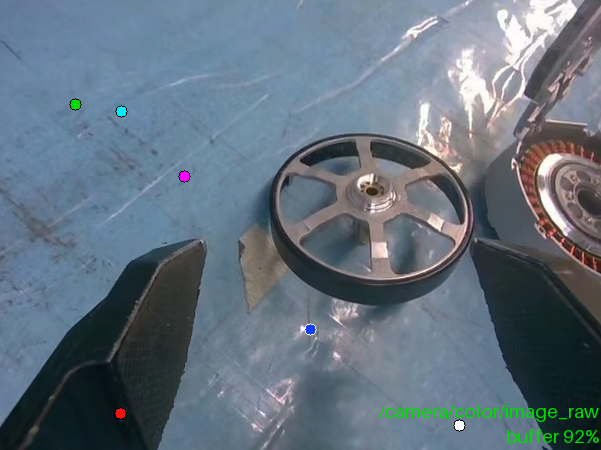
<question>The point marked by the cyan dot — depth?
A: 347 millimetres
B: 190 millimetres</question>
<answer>B: 190 millimetres</answer>
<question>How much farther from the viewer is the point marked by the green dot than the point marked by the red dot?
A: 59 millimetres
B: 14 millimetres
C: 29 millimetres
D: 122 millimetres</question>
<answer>D: 122 millimetres</answer>
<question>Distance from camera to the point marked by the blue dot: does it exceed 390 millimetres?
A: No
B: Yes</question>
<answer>A: No</answer>
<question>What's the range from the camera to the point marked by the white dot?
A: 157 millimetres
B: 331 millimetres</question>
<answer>A: 157 millimetres</answer>
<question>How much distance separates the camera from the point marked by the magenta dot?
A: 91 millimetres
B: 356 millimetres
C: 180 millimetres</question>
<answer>C: 180 millimetres</answer>
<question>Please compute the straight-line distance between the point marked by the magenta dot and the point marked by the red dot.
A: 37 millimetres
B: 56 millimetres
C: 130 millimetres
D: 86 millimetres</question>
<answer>C: 130 millimetres</answer>
